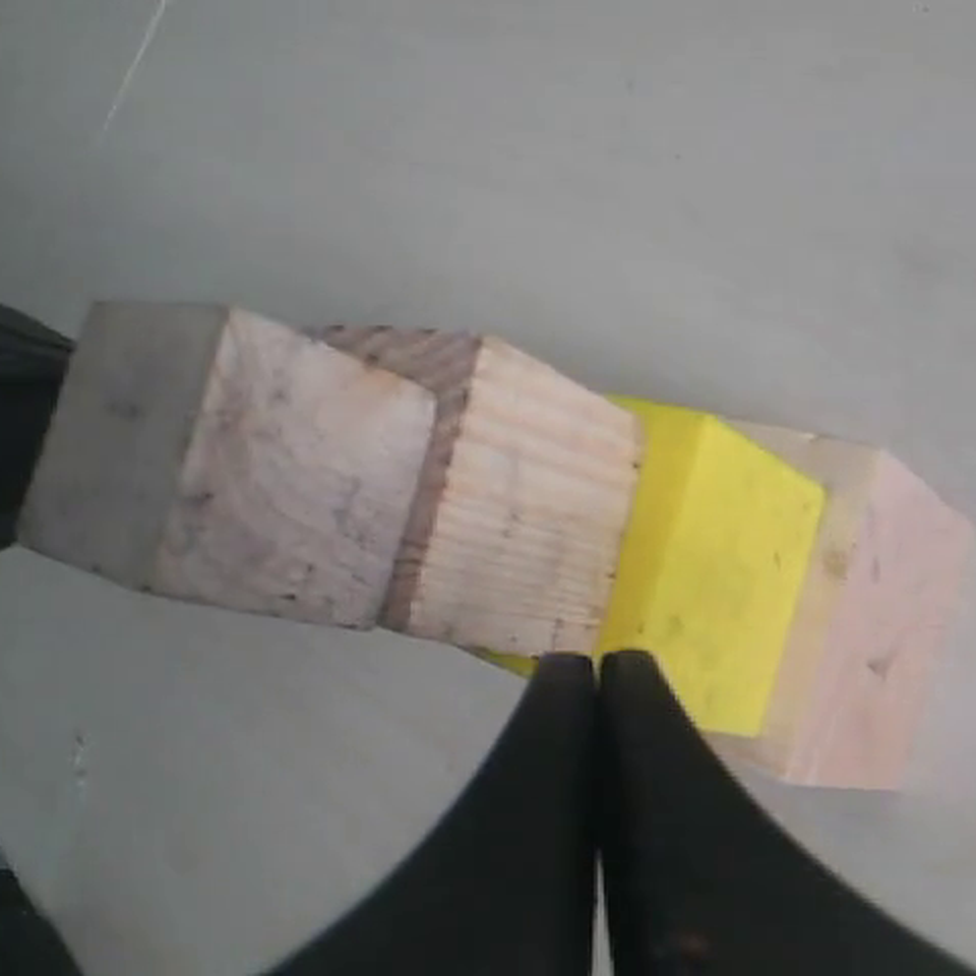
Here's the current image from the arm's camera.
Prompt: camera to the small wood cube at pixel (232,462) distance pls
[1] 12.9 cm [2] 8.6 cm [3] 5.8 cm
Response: [1] 12.9 cm

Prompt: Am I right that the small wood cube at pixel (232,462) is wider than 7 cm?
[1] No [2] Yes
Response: [1] No

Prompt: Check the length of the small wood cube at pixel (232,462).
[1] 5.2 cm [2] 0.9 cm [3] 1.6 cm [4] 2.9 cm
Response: [1] 5.2 cm

